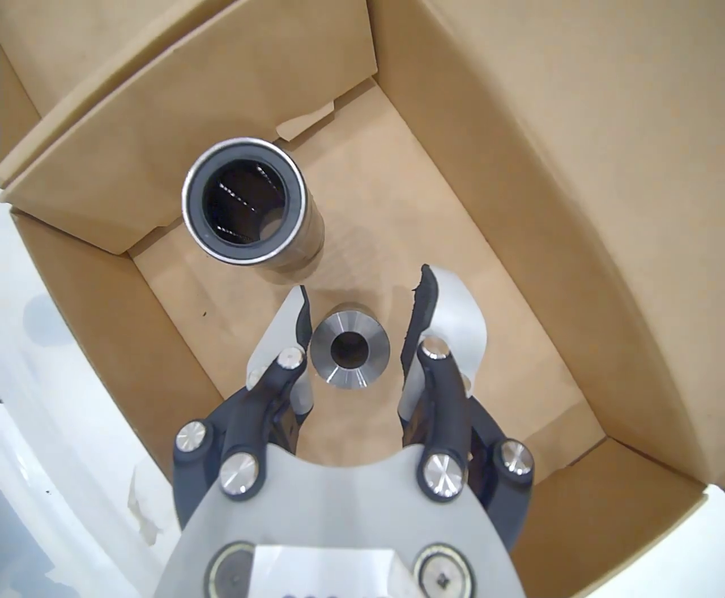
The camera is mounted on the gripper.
i need the depth for the steel bushing at (350,353)
Roughly is fine.
Around 13 cm.

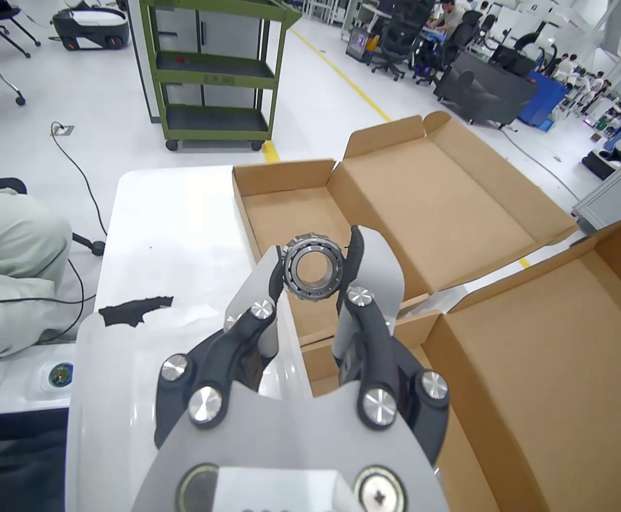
i need the depth for the point at (277,361)
Roughly is fine.
Around 29 cm.

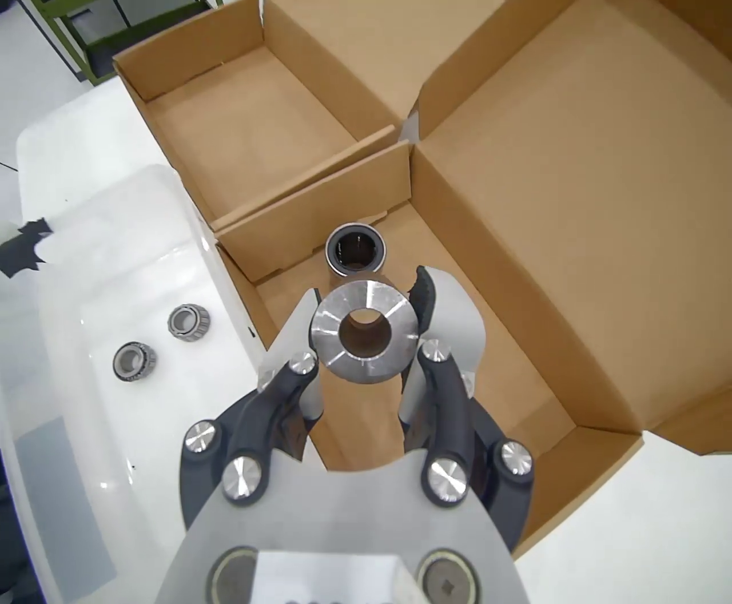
i need the depth for the shiny metal sleeve at (362,334)
Roughly is fine.
Around 12 cm.

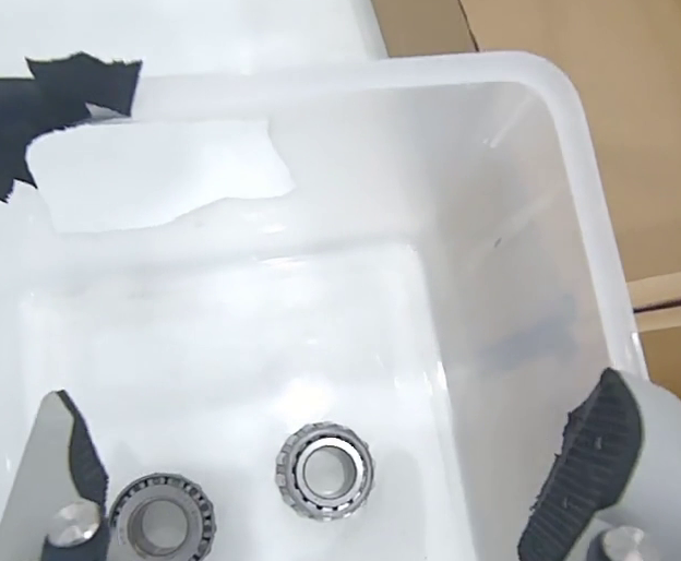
i need the depth for the bearing at (325,474)
Roughly is fine.
Around 19 cm.

